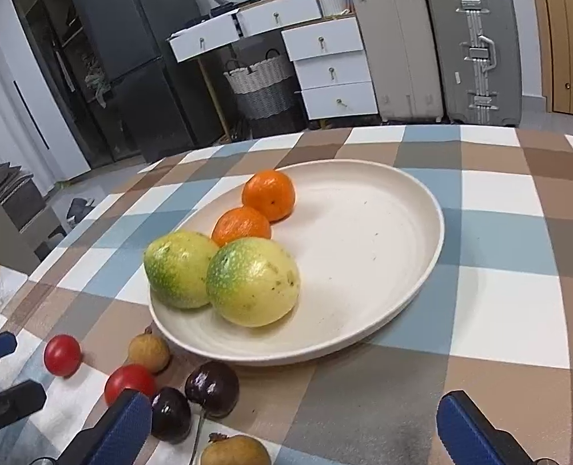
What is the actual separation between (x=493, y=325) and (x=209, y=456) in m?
0.149

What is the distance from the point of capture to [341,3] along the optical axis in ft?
4.187

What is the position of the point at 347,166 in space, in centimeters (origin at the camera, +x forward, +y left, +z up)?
(28.1, -4.9, 5.5)

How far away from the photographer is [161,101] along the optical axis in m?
1.876

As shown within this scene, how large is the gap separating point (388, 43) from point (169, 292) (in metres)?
1.446

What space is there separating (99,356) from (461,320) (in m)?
0.241

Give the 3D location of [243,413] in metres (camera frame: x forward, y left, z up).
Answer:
(0.154, 0.022, -0.088)

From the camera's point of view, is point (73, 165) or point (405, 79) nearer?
point (405, 79)

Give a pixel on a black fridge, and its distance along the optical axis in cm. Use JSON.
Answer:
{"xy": [139, 49], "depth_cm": 169.4}

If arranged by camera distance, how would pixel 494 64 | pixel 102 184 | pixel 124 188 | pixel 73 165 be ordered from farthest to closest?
1. pixel 73 165
2. pixel 102 184
3. pixel 494 64
4. pixel 124 188

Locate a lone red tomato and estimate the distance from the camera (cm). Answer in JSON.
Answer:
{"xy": [62, 356], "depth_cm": 20.2}

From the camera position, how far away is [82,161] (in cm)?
265.6

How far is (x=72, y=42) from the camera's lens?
6.160 ft

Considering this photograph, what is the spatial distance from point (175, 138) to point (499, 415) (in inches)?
85.36

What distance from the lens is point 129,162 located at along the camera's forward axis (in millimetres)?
2456

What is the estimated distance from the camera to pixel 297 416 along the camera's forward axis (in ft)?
0.479

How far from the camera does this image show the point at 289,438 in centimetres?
13.7

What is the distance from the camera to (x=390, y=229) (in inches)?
9.14

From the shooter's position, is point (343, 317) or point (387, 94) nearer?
point (343, 317)

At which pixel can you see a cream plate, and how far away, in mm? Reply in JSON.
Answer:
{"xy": [390, 243], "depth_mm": 221}
